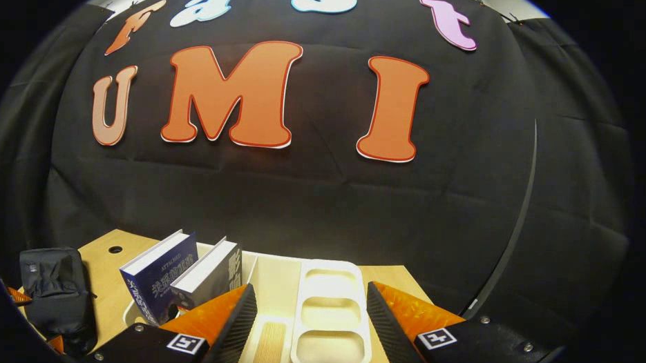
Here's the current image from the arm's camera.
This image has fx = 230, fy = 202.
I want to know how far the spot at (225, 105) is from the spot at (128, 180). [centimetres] 44.3 centimetres
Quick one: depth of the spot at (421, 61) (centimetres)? 46.8 centimetres
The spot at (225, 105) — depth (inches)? 18.3 inches
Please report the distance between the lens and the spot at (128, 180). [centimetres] 51.9 centimetres
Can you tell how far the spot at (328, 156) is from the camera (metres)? 0.516 metres
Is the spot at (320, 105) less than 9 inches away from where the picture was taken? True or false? False
